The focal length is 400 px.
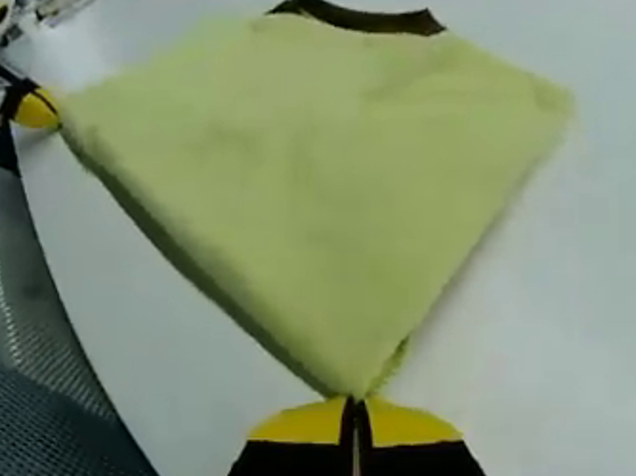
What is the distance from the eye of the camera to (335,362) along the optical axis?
0.434ft

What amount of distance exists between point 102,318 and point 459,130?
0.639 ft

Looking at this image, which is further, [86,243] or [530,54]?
[530,54]

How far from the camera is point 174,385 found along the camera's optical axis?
0.14 m

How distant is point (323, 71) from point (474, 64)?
0.10 metres

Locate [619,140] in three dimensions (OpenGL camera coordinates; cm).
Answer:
(16.0, 5.2, -16.7)

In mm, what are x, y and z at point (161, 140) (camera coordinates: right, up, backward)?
(-102, 61, -241)

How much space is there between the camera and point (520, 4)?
295 mm

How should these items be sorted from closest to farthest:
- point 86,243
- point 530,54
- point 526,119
point 526,119, point 86,243, point 530,54

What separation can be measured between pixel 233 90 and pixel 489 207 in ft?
0.63

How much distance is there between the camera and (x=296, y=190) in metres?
0.18

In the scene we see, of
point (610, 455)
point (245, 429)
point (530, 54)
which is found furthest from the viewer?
point (530, 54)

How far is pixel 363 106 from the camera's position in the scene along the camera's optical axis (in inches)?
8.60

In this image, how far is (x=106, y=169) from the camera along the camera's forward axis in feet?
0.81

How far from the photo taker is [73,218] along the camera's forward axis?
0.738 ft

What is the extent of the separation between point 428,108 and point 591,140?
9.1cm

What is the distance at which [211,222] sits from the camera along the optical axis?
18.3 cm

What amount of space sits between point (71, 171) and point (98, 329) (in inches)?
6.34

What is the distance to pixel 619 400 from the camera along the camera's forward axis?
0.10 metres

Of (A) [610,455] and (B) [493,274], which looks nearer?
(A) [610,455]

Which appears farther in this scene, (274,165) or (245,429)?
(274,165)

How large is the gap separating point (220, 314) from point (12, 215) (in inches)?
9.40

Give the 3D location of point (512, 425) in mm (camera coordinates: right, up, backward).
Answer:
(59, -60, -106)
